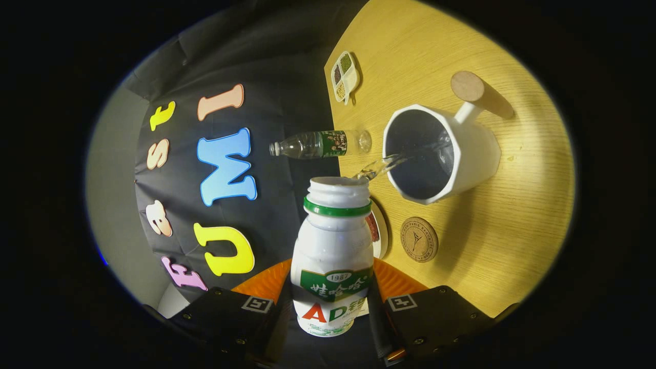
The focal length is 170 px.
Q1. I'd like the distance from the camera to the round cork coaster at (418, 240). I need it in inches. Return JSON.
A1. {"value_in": 9.3}

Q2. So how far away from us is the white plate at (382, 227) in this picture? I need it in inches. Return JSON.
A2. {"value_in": 12.7}

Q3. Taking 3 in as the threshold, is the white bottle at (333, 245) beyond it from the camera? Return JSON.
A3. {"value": true}

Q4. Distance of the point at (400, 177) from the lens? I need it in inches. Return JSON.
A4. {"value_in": 5.4}

